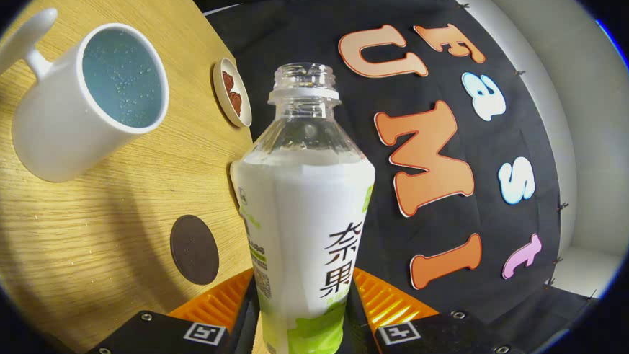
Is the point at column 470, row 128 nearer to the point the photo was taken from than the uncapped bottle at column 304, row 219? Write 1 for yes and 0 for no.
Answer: 0
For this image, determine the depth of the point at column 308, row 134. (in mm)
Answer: I'd say 88 millimetres.
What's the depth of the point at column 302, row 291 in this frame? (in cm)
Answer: Looks like 9.3 centimetres.
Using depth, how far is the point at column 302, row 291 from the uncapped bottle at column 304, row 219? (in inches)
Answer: Roughly 1.7 inches.
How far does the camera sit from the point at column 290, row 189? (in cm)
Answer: The point at column 290, row 189 sits about 7.7 centimetres away.
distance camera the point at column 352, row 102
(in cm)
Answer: I'd say 64.9 centimetres.
